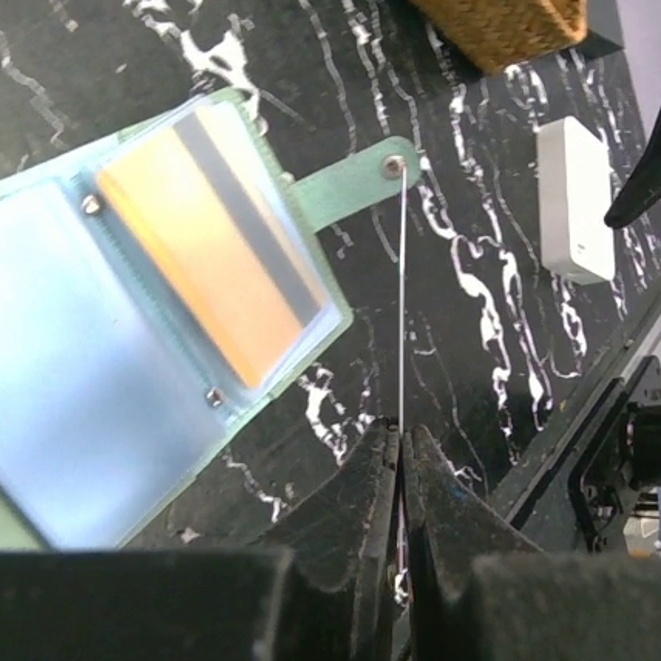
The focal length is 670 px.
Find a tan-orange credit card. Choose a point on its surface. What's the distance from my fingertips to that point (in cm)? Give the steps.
Where the fingertips would meet: pixel (398, 435), depth ≈ 14.9 cm
Tan-orange credit card: pixel (183, 193), depth ≈ 22.0 cm
Ahead = object depth − fingertip depth = 22.0 − 14.9 = 7.1 cm
Right of the fingertips ≈ -7.3 cm
Down from the fingertips ≈ -7.1 cm
Total distance = √(ahead² + right² + down²) = √(7.1² + (-7.3)² + (-7.1)²) = 12.4 cm
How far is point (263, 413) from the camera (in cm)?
24.9
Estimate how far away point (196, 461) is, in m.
0.218
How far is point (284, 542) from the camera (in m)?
0.079
